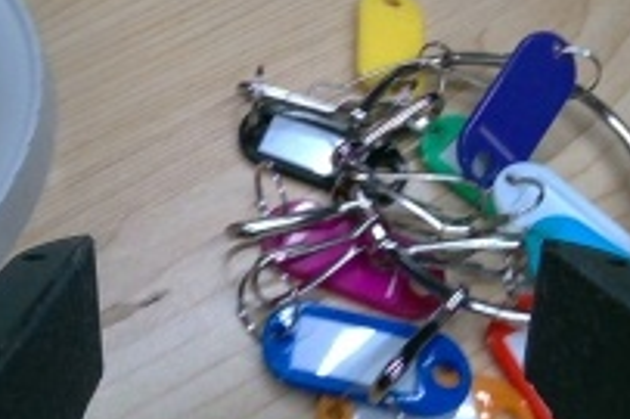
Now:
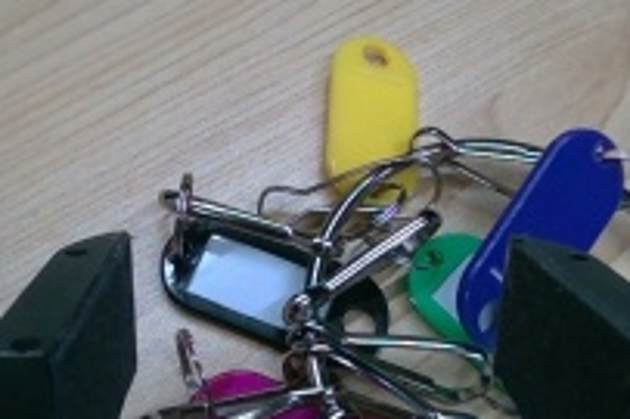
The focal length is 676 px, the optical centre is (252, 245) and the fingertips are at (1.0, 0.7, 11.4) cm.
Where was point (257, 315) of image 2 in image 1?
[310, 167]
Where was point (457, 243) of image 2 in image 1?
[456, 122]
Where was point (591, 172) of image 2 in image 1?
[550, 65]
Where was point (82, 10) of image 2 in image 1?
out of view
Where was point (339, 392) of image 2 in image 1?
[374, 206]
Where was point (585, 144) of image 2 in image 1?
[544, 44]
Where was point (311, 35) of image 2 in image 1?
out of view
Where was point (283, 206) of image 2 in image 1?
[326, 99]
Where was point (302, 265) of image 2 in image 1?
[342, 135]
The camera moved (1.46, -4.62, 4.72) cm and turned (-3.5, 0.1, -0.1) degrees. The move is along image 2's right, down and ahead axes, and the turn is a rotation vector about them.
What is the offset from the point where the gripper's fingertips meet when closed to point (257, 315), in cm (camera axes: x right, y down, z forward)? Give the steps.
Match in image 1: (310, 167)
Lens distortion: small
Corrected for the turn = (310, 167) rotated by (3.5, -0.1, 0.1) degrees = (310, 125)
Disparity in y = 125 - 315 = -190 px
Pixels from centre = 125 - 245 = -120 px
Depth = (focal length · move down - pixels from centre · move ahead) / disparity = (676 · (-4.62) - (-120) · 4.72) / (-190) = (-3123.12 - (-566.4)) / (-190) = -2556.72 / (-190) = 13.5 cm
Right of the camera = (x - centre x) · depth / focal length = (257 - 252) · 13.5 / 676 = 0.1 cm
Down from the camera = (y - centre y) · depth / focal length = (315 - 245) · 13.5 / 676 = 1.4 cm
Offset = (right, down, depth) - fingertips = (0.1, 1.4, 13.5) - (1.0, 0.7, 11.4) = (-0.9, 0.7, 2.1) cm
Between the fingers? no
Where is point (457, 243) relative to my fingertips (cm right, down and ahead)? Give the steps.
Match in image 1: (456, 122)
Lens distortion: small
Corrected for the turn = (456, 122) rotated by (3.5, -0.1, 0.1) degrees = (458, 79)
Disparity in y = 79 - 243 = -164 px
Pixels from centre = 79 - 245 = -166 px
Depth = (focal length · move down - pixels from centre · move ahead) / disparity = (676 · (-4.62) - (-166) · 4.72) / (-164) = (-3123.12 - (-783.52)) / (-164) = -2339.6 / (-164) = 14.3 cm
Right of the camera = (x - centre x) · depth / focal length = (457 - 252) · 14.3 / 676 = 4.3 cm
Down from the camera = (y - centre y) · depth / focal length = (243 - 245) · 14.3 / 676 = 0.0 cm
Offset = (right, down, depth) - fingertips = (4.3, 0.0, 14.3) - (1.0, 0.7, 11.4) = (3.3, -0.7, 2.9) cm
Between the fingers? no
